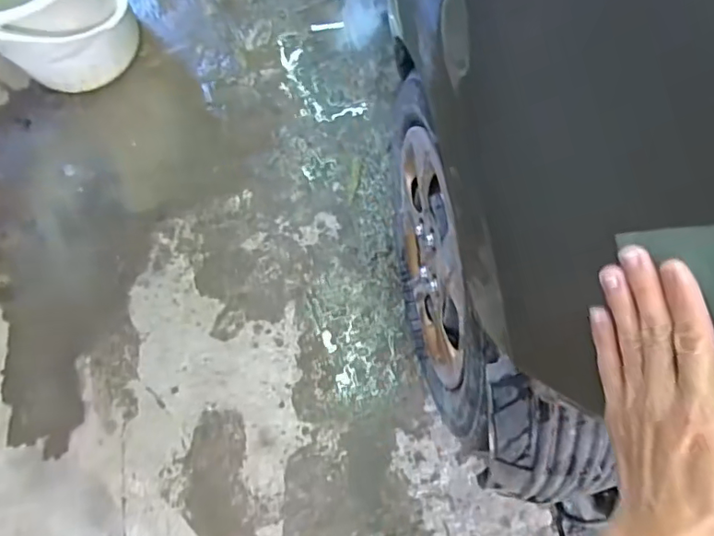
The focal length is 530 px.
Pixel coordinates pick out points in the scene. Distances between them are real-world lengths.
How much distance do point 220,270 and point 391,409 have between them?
0.44 meters

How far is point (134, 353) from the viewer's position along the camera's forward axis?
1074 mm

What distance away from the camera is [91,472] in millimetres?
1026

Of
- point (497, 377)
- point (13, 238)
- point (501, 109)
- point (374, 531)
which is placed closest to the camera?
point (501, 109)

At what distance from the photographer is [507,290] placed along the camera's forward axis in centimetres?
45.0

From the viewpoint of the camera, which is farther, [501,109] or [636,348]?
[501,109]

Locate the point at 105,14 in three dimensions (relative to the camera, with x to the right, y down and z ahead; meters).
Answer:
(-0.490, -0.497, 1.022)

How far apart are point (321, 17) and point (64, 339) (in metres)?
0.89

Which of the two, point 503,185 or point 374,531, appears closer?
point 503,185

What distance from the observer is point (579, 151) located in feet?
1.46

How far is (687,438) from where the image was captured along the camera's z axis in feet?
0.97

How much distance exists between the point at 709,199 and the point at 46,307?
44.71 inches

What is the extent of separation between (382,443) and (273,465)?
0.21 meters

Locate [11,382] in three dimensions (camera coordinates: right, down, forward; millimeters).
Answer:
(-687, 226, 1071)

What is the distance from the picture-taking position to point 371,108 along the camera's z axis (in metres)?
1.15

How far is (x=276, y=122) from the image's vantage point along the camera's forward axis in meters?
1.16

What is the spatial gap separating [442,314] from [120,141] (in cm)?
83.4

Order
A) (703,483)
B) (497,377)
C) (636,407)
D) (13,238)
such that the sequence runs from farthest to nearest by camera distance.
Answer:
(13,238) > (497,377) > (636,407) > (703,483)

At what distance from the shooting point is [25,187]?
114.4 centimetres

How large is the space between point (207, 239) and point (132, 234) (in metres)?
0.16

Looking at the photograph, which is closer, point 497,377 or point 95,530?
point 497,377

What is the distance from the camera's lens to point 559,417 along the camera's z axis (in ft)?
1.64

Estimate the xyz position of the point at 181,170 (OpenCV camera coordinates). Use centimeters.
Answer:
(-38.2, -21.3, 115.2)
